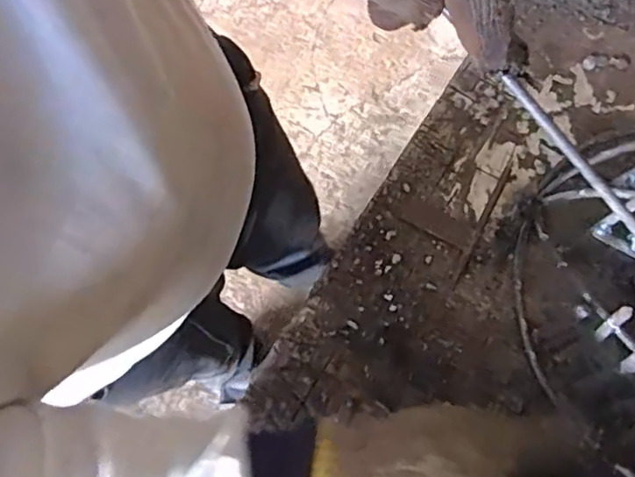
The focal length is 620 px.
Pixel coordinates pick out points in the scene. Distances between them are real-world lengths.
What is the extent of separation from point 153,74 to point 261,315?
1013 millimetres

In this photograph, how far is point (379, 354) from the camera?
1.198 feet

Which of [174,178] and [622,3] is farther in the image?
[622,3]

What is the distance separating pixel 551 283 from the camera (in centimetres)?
36.6

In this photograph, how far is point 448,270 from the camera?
14.76 inches

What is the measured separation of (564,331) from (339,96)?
1139mm

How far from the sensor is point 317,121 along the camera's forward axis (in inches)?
55.23

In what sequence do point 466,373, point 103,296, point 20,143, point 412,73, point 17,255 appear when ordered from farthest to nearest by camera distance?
point 412,73
point 466,373
point 103,296
point 17,255
point 20,143

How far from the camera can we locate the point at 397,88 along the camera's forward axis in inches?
55.93

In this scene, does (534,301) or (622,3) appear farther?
(622,3)

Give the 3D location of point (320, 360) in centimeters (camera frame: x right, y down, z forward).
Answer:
(0.4, 7.0, 36.7)

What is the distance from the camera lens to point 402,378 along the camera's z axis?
36.2 cm

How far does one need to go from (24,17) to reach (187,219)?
13.3cm

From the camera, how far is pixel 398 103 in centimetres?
140.8

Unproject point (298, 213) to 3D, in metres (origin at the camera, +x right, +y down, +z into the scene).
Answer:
(-0.018, -0.032, 0.745)

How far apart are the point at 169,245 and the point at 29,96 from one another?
10.8 cm

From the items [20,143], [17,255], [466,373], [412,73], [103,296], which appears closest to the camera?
[20,143]

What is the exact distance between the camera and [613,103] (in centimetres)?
39.7

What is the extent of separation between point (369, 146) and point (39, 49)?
118.0 cm

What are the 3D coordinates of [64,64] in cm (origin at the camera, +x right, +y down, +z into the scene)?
(-9.0, -6.4, 23.4)

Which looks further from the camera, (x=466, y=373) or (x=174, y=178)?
(x=466, y=373)

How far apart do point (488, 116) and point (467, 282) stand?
0.114 meters

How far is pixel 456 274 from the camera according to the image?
37.5cm
